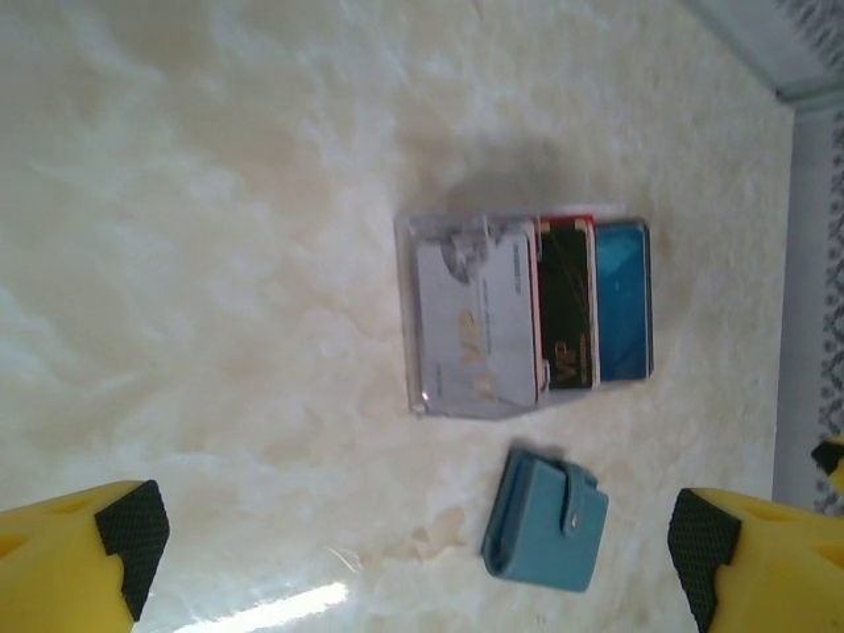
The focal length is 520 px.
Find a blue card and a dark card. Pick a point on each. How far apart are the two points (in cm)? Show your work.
Blue card: at (623, 301), depth ≈ 28.4 cm
Dark card: at (567, 310), depth ≈ 27.1 cm
Difference across the image ≈ 3.5 cm
Depth difference = 28.4 - 27.1 = 1.3 cm
Distance = sqrt(difference across the image^2 + depth difference^2) = sqrt(3.5^2 + 1.3^2) = 3.7 cm
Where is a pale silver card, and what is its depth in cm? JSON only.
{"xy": [474, 318], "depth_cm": 26.4}
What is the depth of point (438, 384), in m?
0.272
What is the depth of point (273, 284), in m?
0.227
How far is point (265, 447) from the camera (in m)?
0.227
